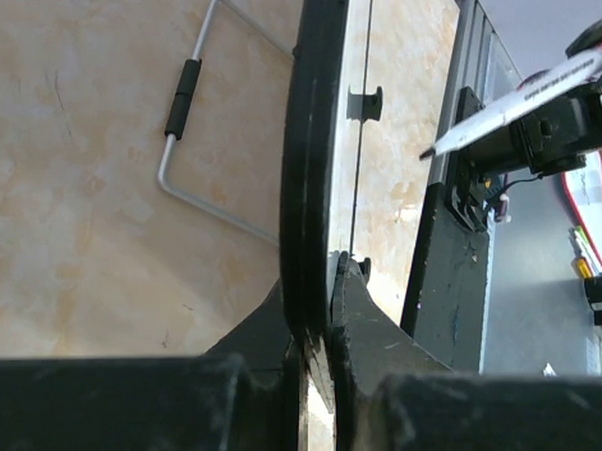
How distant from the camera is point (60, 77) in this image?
25.0 centimetres

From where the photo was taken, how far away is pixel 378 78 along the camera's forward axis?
18.95 inches

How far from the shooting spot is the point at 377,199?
438mm

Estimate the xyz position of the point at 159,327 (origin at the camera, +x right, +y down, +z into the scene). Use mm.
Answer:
(-74, 53, 263)

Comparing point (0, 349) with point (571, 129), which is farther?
point (571, 129)

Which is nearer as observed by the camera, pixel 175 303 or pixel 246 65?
pixel 175 303

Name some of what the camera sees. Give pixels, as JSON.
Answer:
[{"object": "wire stand", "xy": [180, 105]}]

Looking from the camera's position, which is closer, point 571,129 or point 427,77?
point 571,129

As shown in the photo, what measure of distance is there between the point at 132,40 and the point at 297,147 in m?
0.248

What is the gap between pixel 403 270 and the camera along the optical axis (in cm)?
44.7

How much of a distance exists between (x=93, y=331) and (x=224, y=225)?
0.323ft

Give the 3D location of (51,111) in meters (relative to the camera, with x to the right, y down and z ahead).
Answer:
(-0.121, -0.056, 0.243)

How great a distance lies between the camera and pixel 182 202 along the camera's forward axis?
287 millimetres

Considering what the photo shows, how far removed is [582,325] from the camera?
2.578 ft

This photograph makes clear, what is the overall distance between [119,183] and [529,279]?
57.3 centimetres

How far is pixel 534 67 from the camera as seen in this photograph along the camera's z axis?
2.680 ft

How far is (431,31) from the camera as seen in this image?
1.965 feet

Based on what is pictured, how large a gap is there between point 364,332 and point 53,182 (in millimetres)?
201
